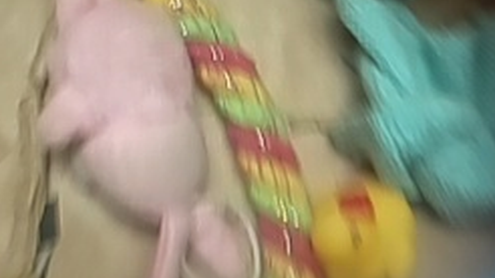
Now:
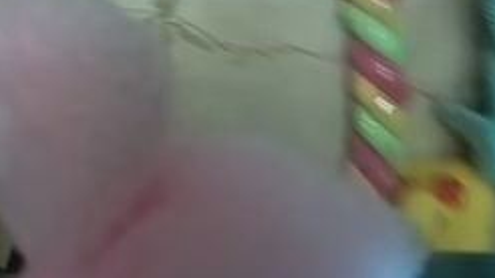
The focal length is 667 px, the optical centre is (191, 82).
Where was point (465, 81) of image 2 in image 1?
[347, 101]
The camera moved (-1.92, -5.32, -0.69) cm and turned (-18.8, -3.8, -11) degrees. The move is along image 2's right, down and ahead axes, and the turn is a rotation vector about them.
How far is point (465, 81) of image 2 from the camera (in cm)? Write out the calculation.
In image 1: (347, 101)
Lens distortion: small
Corrected for the turn = (347, 101) rotated by (18.8, 3.8, 11) degrees = (417, -88)
Disparity in y = -88 - 81 = -169 px
Pixels from centre = -88 - 82 = -170 px
Depth = (focal length × move down - pixels from centre × move ahead) / disparity = (667 × (-5.32) - (-170) × (-0.69)) / (-169) = (-3548.44 - 117.3) / (-169) = -3665.74 / (-169) = 21.7 cm
